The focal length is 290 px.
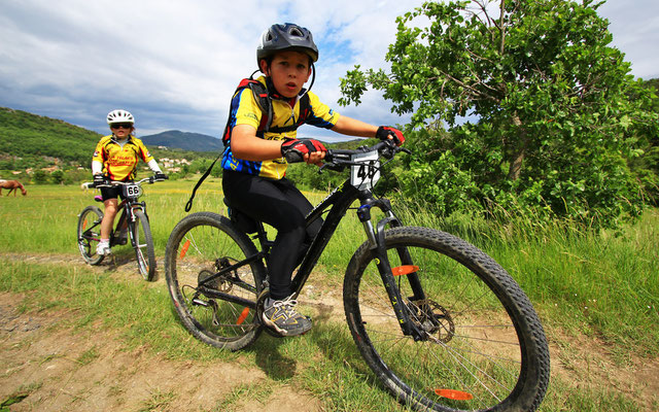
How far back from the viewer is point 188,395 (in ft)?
6.98

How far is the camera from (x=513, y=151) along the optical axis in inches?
186

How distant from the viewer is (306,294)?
12.6 feet

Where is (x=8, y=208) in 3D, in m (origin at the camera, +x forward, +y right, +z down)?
(16.38, -17.90, 0.14)

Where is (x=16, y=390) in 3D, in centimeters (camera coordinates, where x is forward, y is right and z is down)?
(217, -231, 137)

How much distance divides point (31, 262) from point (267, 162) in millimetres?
5738

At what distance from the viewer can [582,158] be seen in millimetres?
4188

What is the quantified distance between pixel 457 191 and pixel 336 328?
109 inches

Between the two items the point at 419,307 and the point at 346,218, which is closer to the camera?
the point at 419,307

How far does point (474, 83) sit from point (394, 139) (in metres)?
3.24

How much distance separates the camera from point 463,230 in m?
4.61

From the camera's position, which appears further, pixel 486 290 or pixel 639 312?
pixel 639 312

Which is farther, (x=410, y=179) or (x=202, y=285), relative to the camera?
(x=410, y=179)

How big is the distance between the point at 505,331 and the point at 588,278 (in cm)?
113

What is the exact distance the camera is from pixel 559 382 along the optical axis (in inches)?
82.8

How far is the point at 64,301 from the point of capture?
3.54 meters

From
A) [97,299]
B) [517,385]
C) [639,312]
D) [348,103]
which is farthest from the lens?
[348,103]

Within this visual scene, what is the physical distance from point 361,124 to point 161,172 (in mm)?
4263

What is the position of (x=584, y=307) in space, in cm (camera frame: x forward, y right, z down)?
(280, 243, 97)

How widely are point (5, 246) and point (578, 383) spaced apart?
956cm

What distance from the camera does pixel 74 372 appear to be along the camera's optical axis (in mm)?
2383

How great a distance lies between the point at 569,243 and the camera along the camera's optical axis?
11.8ft

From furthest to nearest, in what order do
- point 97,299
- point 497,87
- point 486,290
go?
1. point 497,87
2. point 97,299
3. point 486,290
